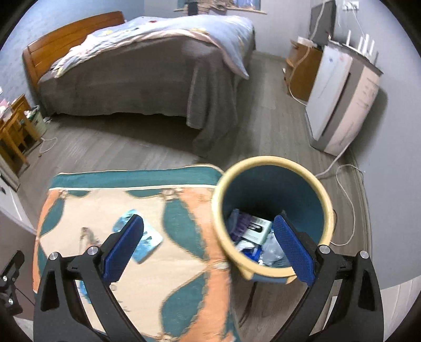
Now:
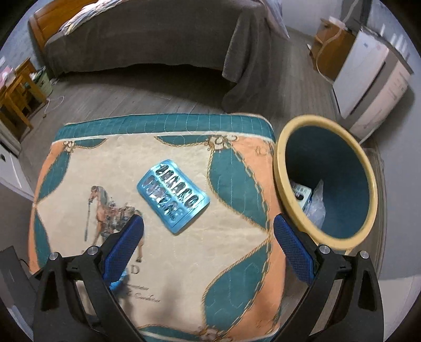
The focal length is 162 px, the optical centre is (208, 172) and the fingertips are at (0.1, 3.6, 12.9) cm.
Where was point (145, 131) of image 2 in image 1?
[118, 186]
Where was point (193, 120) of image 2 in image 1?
[152, 177]
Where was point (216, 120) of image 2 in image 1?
[169, 175]
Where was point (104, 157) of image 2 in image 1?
[89, 206]
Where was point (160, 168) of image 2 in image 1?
[127, 215]
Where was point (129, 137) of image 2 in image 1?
[106, 191]
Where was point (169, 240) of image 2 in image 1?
[134, 267]
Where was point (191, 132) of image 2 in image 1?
[150, 187]
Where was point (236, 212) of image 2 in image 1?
[182, 247]
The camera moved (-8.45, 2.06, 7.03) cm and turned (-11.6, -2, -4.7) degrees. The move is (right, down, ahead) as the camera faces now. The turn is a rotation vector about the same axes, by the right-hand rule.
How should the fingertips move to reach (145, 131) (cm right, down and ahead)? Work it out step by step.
In image 1: (118, 186)
Lens distortion: too large to triangulate
Estimated depth ≈ 26.5 cm
Right of the camera ≈ -11.0 cm
Down from the camera ≈ -7.2 cm
From the fingertips = (right, down, depth) - fingertips = (-11.0, -7.2, 26.5) - (0.1, 3.6, 12.9) = (-11.1, -10.8, 13.6) cm
Between the fingers? no
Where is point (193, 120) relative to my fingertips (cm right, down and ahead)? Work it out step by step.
In image 1: (152, 177)
Lens distortion: too large to triangulate
Estimated depth ≈ 26.8 cm
Right of the camera ≈ -2.5 cm
Down from the camera ≈ -8.8 cm
From the fingertips = (right, down, depth) - fingertips = (-2.5, -8.8, 26.8) - (0.1, 3.6, 12.9) = (-2.6, -12.4, 13.9) cm
Between the fingers? no
